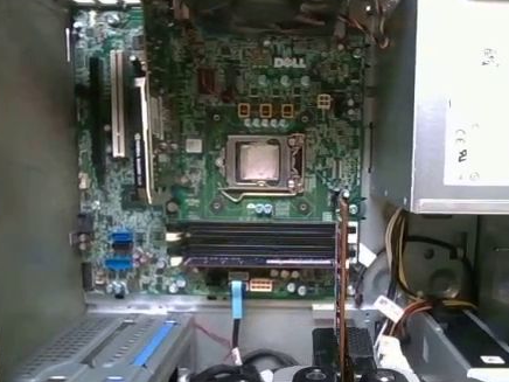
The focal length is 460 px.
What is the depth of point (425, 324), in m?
0.361
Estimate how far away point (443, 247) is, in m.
0.418
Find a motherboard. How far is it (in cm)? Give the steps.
Position in the image: (221, 141)
Edges: (77, 144), (362, 148)
Size in pixels = √((362 - 77)² + (148 - 144)²) = 285 px
Physical size ≈ 24.4 cm
Depth = focal length × physical size / size in pixels = 460 × 24.4 / 285 = 39.4 cm
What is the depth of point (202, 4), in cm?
27.2
